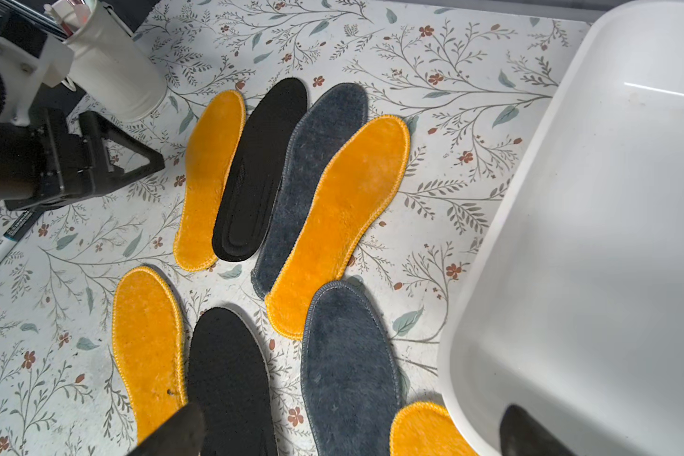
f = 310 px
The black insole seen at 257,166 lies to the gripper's left.
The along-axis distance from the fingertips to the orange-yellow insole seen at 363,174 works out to two hundred fifty-eight millimetres.
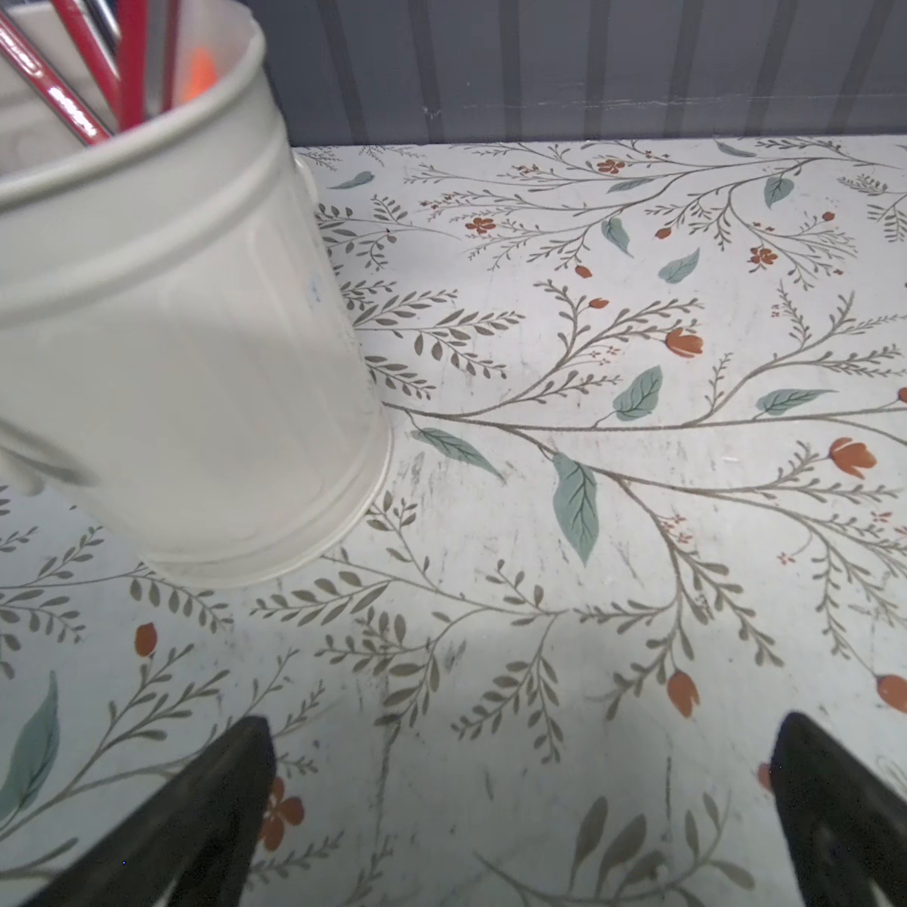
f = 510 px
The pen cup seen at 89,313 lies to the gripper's left.
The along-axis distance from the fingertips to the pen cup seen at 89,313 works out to twenty-seven millimetres.
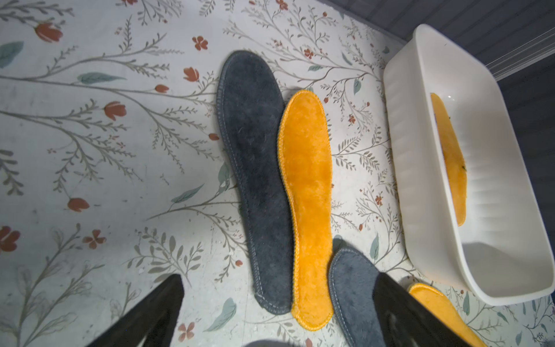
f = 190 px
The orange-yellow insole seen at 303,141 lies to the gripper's right.
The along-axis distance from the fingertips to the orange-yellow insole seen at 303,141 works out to one hundred fifty-two millimetres.
